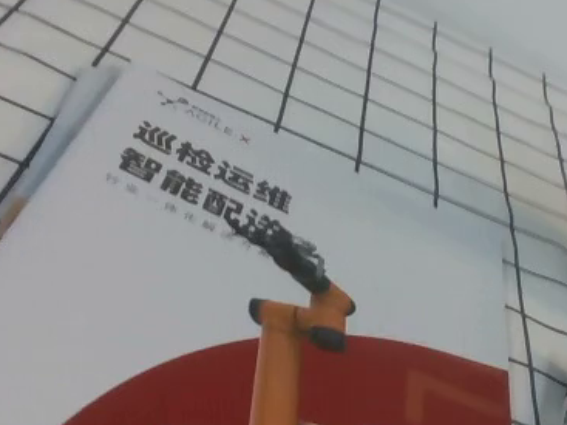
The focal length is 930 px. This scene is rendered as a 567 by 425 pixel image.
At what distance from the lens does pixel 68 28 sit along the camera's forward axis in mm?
496

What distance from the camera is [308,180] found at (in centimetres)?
46.6

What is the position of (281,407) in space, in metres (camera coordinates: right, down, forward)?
(-0.001, 0.071, 0.337)

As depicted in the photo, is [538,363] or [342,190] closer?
[538,363]

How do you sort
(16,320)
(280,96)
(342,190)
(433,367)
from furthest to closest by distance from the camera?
1. (280,96)
2. (342,190)
3. (433,367)
4. (16,320)

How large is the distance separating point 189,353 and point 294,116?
0.213 m

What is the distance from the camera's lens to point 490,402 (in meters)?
0.386

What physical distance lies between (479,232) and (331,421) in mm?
193

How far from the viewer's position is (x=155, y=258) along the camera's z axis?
37.1 cm

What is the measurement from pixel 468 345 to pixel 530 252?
115 mm

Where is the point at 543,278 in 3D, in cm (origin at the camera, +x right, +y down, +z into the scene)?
(13.8, 3.5, 49.0)

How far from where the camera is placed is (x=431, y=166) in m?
0.543

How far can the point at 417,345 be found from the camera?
0.397m

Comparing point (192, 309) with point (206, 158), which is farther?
point (206, 158)

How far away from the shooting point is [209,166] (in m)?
0.438

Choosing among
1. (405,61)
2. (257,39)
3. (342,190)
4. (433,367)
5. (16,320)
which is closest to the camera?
(16,320)

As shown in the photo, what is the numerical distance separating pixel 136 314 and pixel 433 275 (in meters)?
0.161

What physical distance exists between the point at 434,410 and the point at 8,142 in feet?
0.683

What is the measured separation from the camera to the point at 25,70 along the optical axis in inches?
17.74

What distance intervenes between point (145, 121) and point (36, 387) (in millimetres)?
171

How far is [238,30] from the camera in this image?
0.580 m

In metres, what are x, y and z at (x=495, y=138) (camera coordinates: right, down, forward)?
(0.139, -0.049, 0.610)

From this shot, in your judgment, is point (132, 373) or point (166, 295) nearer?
point (132, 373)
